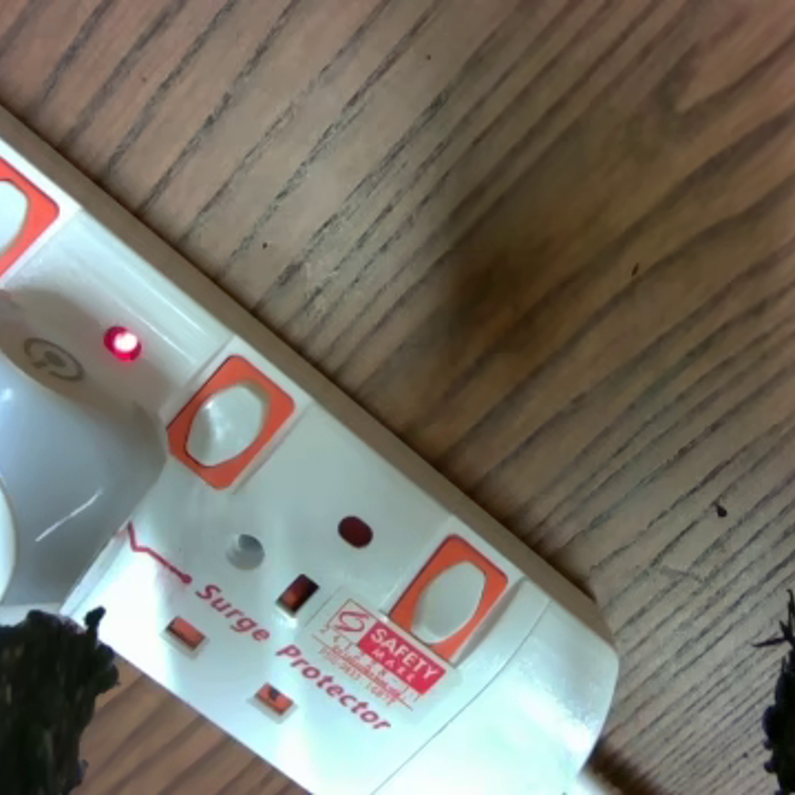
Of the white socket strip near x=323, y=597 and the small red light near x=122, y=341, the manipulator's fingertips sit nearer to the white socket strip.
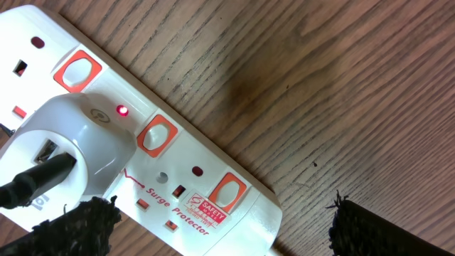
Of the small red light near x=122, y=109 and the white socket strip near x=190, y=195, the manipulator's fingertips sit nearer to the white socket strip.
